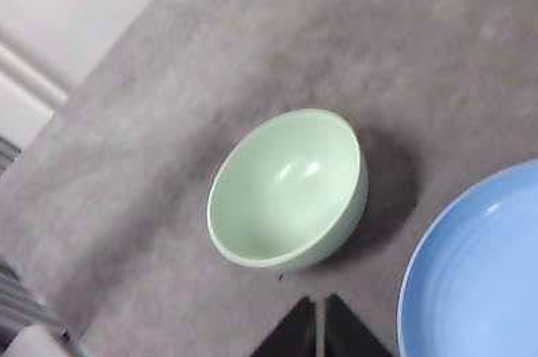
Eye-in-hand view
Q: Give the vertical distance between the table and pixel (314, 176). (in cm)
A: 1.6 centimetres
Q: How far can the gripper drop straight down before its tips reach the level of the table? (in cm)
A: 27.1 centimetres
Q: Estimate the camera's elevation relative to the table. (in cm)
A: 37.4 centimetres
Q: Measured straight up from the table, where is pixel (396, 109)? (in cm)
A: 0.0 centimetres
